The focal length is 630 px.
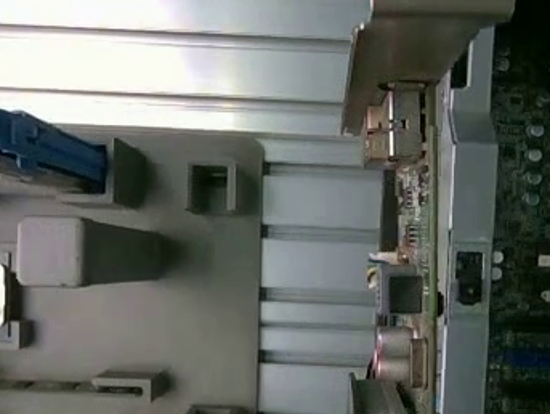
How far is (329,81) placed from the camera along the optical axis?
16.09 inches

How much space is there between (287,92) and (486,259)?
0.217 meters

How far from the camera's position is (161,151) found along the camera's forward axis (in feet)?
1.360

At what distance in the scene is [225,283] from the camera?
40.3 cm

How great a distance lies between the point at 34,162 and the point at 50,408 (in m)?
0.187

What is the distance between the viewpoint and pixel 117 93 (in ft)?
1.390

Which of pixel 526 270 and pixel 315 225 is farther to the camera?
pixel 315 225

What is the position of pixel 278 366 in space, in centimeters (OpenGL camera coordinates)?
(0.2, -10.2, -40.0)

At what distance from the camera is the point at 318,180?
40.5 cm

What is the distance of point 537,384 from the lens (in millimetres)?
361

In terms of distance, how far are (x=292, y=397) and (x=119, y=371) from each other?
110 millimetres

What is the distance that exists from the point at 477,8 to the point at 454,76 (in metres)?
0.148

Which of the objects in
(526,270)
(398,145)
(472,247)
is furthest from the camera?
(526,270)

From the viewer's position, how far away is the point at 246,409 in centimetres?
39.5

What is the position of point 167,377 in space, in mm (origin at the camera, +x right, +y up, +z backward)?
(-68, -108, -402)

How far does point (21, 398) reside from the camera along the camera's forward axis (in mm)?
408

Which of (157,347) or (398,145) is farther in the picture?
(157,347)
